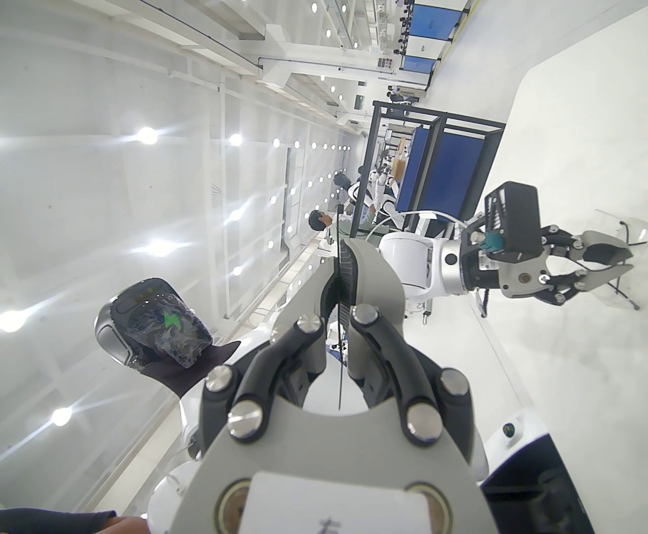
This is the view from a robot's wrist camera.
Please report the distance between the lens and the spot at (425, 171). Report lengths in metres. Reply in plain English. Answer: Somewhere near 1.43 m.
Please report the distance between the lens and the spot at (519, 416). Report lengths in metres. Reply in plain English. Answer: Somewhere near 0.76 m.
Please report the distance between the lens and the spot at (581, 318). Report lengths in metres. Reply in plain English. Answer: Somewhere near 0.32 m.
